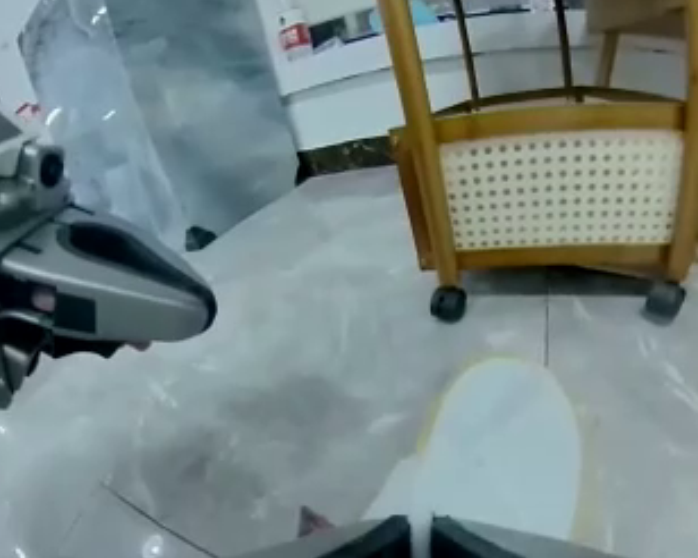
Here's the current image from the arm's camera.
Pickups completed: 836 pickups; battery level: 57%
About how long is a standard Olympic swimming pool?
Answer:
50 meters
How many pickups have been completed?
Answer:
836 pickups have been completed.
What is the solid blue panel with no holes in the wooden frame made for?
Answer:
The panel is cream-colored and has holes, not solid blue.
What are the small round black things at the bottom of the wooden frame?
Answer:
Caster wheels
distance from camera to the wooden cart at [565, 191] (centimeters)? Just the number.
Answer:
27.0
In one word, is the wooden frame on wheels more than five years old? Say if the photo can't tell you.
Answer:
Unknown
